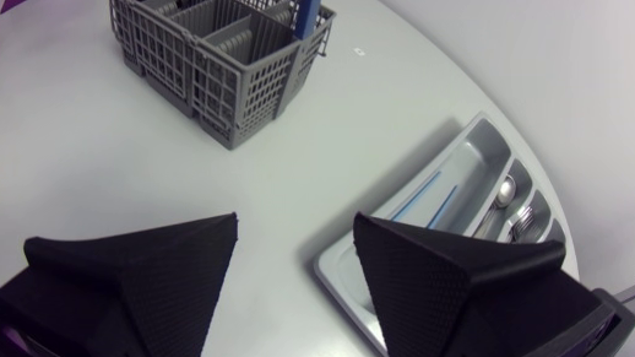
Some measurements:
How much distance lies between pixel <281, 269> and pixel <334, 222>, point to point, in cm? 7.2 centimeters
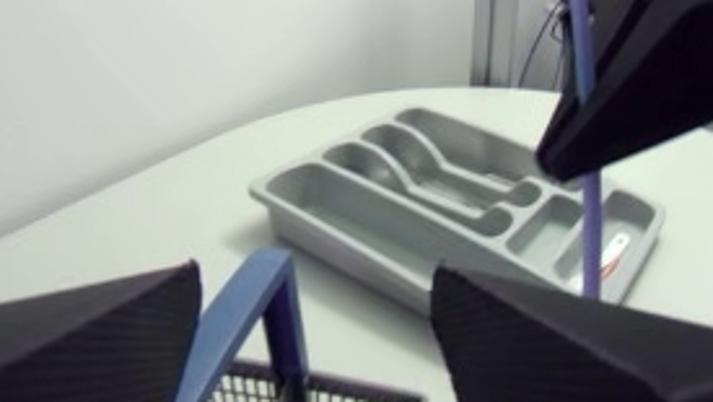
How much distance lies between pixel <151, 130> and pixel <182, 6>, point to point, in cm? 17.1 centimeters
